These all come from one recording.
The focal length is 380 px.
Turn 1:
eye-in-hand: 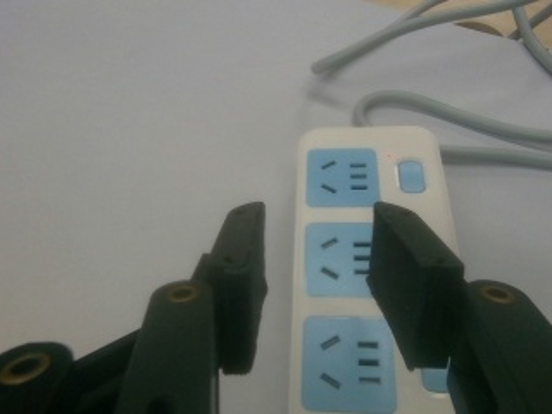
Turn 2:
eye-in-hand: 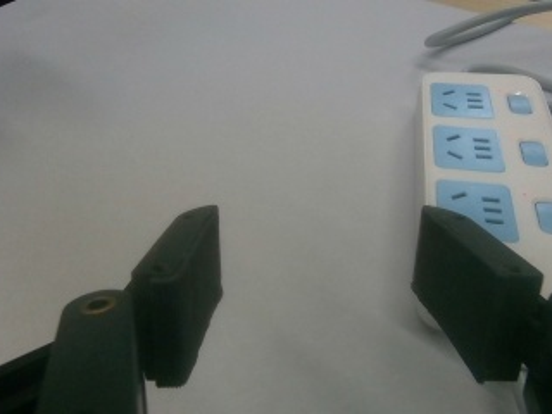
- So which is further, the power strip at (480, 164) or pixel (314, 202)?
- Pixel (314, 202)
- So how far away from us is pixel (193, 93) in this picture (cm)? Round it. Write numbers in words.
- Thirty centimetres
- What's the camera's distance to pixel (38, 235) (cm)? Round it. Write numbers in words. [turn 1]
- Twenty-two centimetres
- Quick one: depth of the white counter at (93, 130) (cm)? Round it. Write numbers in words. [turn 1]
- Twenty-five centimetres
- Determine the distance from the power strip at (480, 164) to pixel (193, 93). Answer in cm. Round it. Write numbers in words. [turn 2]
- Twenty-two centimetres
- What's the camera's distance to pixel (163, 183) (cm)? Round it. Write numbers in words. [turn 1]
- Twenty-three centimetres
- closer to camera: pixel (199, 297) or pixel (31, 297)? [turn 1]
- Pixel (199, 297)
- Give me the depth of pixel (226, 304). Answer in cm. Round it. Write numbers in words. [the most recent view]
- Nineteen centimetres
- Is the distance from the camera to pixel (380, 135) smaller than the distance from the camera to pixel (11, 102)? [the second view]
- Yep
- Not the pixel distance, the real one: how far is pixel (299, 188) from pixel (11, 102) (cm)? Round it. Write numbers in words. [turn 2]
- Twenty-seven centimetres
